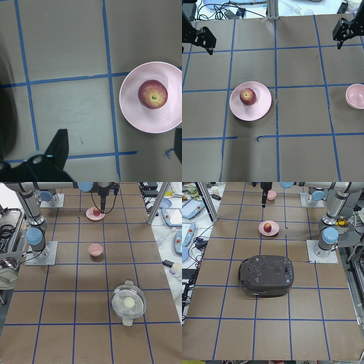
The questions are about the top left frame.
Compute the distance between the fingertips and the red apple located at 152,94. Reply in plain English.
Looks like 11.7 inches.

How far away along the pointing direction is the wide pale pink plate located at 173,109 from the gripper fingertips? Reply in plain English.
About 13.4 inches, forward only.

From the jaws, how far left or right is the wide pale pink plate located at 173,109? Reply in plain English.
Approximately 6.6 inches to the right.

